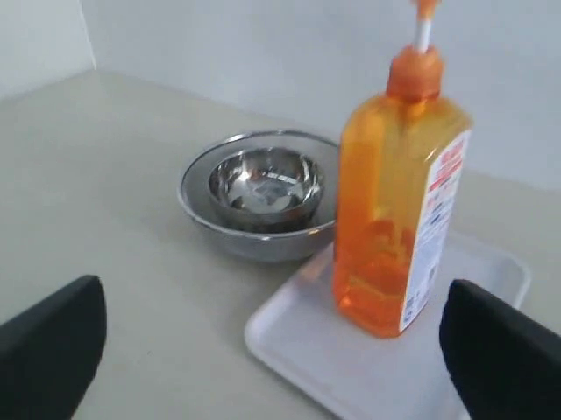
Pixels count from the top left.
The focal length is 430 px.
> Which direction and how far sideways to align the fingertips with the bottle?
86mm right
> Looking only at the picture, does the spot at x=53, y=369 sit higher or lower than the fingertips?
Lower
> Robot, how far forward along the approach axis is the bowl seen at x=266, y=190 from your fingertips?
~405mm
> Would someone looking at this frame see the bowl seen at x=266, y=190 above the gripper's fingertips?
Yes
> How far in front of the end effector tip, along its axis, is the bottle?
~181mm
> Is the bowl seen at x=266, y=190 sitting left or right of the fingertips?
Left
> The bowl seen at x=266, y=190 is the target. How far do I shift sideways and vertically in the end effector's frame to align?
12mm left and 116mm down
